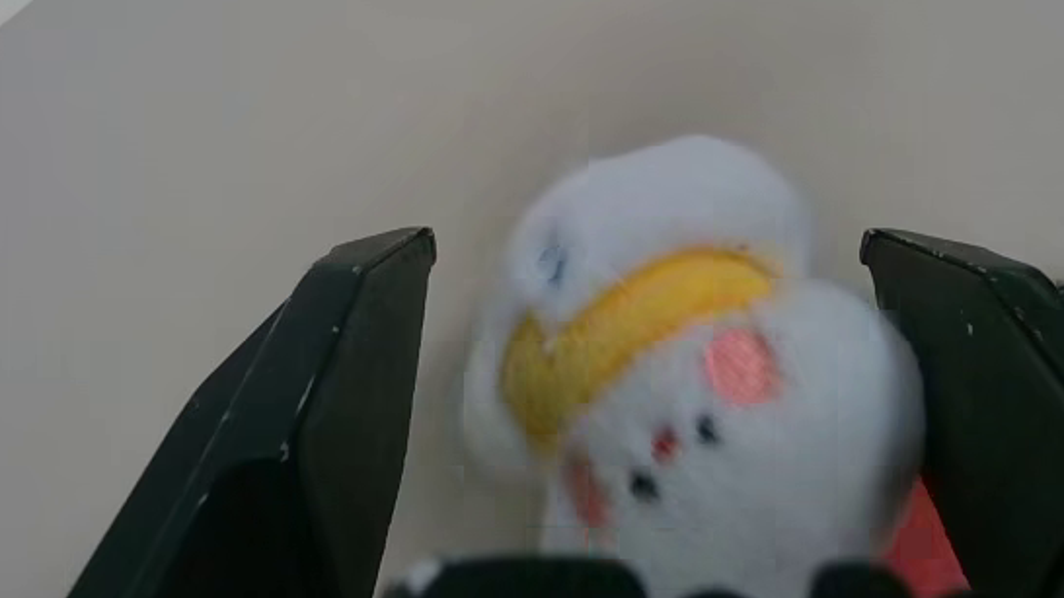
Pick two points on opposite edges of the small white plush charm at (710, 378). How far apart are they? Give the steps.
Physical span ≈ 4.4 cm
Edge pixels: (544, 500), (836, 287)
Apparent span = √((836 - 544)² + (500 - 287)²) = 361 px
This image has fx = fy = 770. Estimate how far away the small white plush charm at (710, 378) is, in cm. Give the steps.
Distance = focal length × physical span / apparent span = 770 × 4.4 / 361 = 9.4 cm
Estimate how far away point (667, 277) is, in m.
0.093
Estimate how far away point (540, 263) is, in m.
0.098
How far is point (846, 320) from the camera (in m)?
0.087
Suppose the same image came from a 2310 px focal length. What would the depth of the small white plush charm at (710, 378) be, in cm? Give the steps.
Distance = focal length × physical span / apparent span = 2310 × 4.4 / 361 = 28.2 cm
